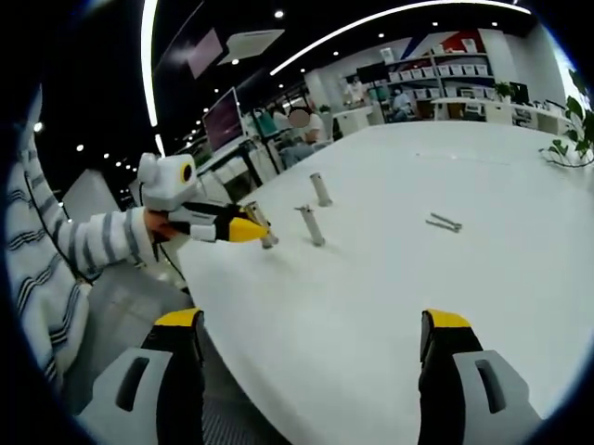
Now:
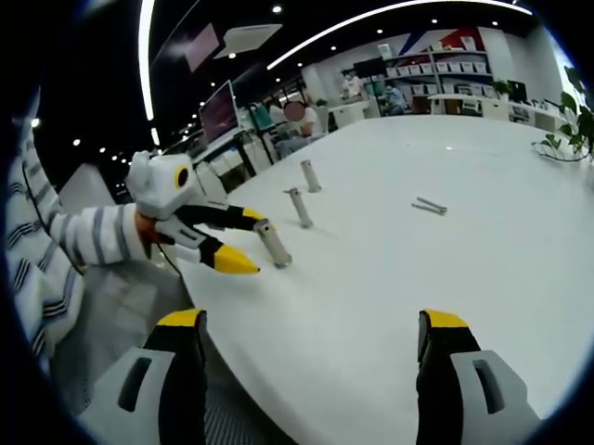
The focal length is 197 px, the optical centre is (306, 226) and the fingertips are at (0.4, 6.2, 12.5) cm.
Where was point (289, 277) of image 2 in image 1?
[296, 289]
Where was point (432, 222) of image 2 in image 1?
[445, 237]
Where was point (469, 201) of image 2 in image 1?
[480, 215]
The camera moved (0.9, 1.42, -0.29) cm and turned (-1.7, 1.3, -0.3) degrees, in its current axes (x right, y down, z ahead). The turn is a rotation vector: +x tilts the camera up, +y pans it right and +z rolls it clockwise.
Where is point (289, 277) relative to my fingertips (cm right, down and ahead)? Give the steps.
In image 1: (296, 289)
Lens distortion: too large to triangulate
Depth ≈ 22.4 cm
Right of the camera = (x − centre x) × depth / focal length = (289 − 306) × 22.4 / 197 = -1.9 cm
Down from the camera = (y − centre y) × depth / focal length = (277 − 226) × 22.4 / 197 = 5.8 cm
From the fingertips = (right, down, depth) − fingertips = (-1.9, 5.8, 22.4) − (0.4, 6.2, 12.5) = (-2.3, -0.4, 9.9) cm
Is that point where the fingertips would close? no
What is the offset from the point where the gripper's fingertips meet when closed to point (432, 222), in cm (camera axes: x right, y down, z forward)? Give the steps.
In image 1: (445, 237)
Lens distortion: too large to triangulate
Depth ≈ 20.8 cm
Right of the camera ≈ 15.6 cm
Down from the camera ≈ -0.6 cm
From the fingertips = (right, down, depth) − fingertips = (15.6, -0.6, 20.8) − (0.4, 6.2, 12.5) = (15.2, -6.8, 8.3) cm
Is that point where the fingertips would close? no
